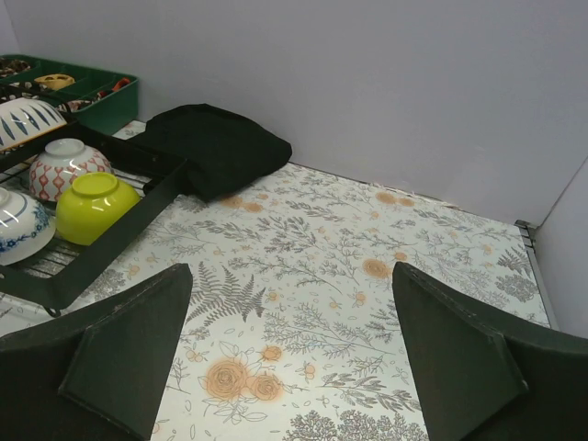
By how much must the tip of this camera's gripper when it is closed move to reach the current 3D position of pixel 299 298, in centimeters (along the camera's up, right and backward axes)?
(-7.5, 0.9, -31.5)

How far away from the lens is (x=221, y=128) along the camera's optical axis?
721 mm

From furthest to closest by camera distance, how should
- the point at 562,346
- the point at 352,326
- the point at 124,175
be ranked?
the point at 124,175 → the point at 352,326 → the point at 562,346

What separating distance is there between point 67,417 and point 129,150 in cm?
56.7

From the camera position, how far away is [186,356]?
38.0 centimetres

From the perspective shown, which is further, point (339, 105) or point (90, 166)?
point (339, 105)

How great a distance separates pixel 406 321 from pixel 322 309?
33.1cm

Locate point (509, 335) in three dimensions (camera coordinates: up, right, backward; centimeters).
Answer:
(-2.3, 4.5, -7.4)

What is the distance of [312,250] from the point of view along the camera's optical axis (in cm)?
53.9

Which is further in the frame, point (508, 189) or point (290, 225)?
point (508, 189)

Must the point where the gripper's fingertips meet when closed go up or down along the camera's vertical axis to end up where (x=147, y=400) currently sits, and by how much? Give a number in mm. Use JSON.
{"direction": "down", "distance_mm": 33}

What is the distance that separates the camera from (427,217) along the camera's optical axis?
2.134ft

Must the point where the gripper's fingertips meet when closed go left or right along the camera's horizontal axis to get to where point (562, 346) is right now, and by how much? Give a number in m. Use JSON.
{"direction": "right", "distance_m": 0.050}

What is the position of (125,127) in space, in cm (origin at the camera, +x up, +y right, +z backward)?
(20.9, -36.2, -76.9)

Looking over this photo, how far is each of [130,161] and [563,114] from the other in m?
0.71

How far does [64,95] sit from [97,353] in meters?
0.81

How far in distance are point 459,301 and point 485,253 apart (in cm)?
56.5

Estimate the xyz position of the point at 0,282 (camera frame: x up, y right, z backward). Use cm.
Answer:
(-5.8, -29.4, -35.7)

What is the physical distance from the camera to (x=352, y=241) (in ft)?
1.87

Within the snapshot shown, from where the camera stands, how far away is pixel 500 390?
7.1 centimetres

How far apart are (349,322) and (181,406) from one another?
0.694 feet

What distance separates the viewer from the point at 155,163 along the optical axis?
56.9cm

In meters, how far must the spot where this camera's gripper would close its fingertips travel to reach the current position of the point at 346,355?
0.29

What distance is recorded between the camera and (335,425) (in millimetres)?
346

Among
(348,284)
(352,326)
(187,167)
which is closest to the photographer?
(352,326)

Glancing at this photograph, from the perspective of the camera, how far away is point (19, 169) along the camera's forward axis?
57.9cm

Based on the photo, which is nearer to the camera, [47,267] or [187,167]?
[47,267]
